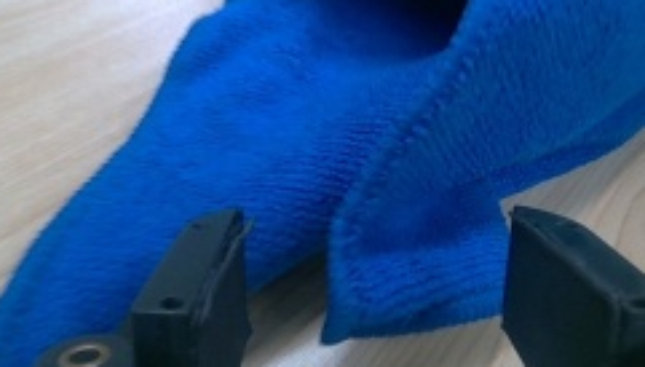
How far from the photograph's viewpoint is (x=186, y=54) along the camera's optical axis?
168 millimetres

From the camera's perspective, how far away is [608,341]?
6.9 cm

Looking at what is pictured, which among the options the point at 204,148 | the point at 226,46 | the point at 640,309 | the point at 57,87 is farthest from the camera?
the point at 57,87

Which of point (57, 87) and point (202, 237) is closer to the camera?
point (202, 237)

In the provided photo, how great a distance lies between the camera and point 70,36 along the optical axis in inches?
8.23

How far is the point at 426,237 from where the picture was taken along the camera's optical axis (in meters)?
0.107

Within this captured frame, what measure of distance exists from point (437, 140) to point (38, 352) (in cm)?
7.5

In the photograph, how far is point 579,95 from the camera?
12.9cm

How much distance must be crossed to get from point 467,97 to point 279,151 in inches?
1.66

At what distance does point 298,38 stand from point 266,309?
7.4 cm

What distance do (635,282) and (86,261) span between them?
0.282ft

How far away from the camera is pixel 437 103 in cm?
9.5

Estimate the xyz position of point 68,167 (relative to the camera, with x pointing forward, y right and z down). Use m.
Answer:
(0.173, -0.076, -0.005)

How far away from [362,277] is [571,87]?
0.066 m

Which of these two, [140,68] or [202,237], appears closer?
[202,237]

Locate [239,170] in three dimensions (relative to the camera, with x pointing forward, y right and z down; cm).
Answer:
(12.2, -1.7, -0.3)

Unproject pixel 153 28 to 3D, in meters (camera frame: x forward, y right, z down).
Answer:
(0.215, -0.062, -0.056)

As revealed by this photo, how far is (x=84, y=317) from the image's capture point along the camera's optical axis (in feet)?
0.318

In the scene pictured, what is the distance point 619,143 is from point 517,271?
12.0 centimetres

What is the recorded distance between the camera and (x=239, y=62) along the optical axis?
15.9cm

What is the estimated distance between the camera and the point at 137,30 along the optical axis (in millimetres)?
214

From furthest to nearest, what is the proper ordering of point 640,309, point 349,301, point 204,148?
point 204,148
point 349,301
point 640,309

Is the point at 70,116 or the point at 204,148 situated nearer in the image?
the point at 204,148
